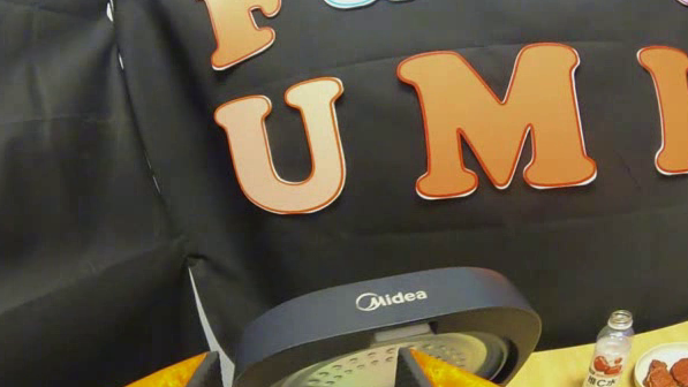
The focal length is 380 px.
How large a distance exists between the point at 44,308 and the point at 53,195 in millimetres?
272

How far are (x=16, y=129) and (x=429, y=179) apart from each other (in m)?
0.866

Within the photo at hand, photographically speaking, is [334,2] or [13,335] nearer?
[13,335]

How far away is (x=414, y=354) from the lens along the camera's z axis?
141mm

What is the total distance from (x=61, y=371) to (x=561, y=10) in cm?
127.0

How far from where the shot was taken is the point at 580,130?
590 mm

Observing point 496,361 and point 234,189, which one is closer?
point 496,361

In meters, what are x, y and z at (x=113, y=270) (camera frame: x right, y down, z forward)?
(-0.518, 0.196, 0.701)

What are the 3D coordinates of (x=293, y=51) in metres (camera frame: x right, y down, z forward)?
(-0.105, -0.363, 0.765)

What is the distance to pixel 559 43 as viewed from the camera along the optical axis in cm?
57.1

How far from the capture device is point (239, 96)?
83.4 cm

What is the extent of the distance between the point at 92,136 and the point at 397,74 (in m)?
0.728

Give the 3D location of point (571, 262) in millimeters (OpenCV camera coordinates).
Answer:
(462, 148, 632)

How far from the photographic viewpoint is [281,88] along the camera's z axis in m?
0.790

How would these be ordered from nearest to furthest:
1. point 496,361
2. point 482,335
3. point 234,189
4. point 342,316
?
point 342,316 < point 482,335 < point 496,361 < point 234,189

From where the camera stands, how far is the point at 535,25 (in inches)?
22.89

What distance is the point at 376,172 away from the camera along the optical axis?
2.481 feet

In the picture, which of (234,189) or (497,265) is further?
(234,189)

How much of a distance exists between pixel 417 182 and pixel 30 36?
1007mm

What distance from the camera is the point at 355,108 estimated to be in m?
0.741

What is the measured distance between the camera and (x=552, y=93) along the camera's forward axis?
1.954ft

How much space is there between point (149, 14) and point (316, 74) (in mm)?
630

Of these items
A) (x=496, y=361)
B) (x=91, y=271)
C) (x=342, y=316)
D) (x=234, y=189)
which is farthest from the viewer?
(x=234, y=189)
